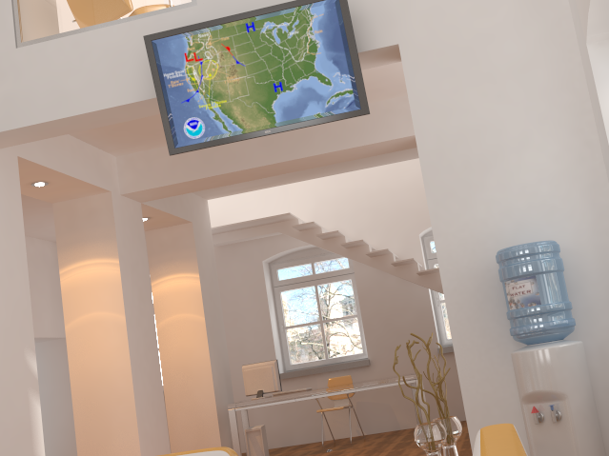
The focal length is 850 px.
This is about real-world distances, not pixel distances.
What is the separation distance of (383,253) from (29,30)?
233 inches

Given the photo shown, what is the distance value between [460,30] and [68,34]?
2809 millimetres

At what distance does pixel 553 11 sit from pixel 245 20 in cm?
200

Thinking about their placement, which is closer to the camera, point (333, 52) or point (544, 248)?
point (544, 248)

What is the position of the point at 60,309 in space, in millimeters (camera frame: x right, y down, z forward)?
(-3512, 1179, 12363)

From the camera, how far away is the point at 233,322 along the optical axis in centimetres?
1224

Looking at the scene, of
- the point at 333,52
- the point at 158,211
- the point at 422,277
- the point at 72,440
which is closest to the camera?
the point at 333,52

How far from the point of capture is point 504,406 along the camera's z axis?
16.8 ft

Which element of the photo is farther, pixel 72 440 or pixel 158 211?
pixel 72 440

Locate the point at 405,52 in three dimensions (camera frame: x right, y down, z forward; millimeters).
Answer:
(668, -1158, 5540)

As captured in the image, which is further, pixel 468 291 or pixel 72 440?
pixel 72 440

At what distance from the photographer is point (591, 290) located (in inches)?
200

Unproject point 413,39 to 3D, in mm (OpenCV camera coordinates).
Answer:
(719, -1248, 5543)

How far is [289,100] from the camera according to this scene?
5.57m

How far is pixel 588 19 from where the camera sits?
4761 mm

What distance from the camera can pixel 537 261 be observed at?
4.75 meters

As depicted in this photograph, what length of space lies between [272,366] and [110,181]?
3.10 metres

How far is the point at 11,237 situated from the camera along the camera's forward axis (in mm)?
6489

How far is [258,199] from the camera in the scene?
488 inches

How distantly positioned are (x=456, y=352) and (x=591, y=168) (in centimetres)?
142

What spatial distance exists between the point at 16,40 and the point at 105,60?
29.1 inches

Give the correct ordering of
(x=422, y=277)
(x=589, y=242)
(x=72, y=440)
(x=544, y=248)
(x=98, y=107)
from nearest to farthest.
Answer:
(x=544, y=248) → (x=589, y=242) → (x=98, y=107) → (x=422, y=277) → (x=72, y=440)

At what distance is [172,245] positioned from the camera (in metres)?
10.5
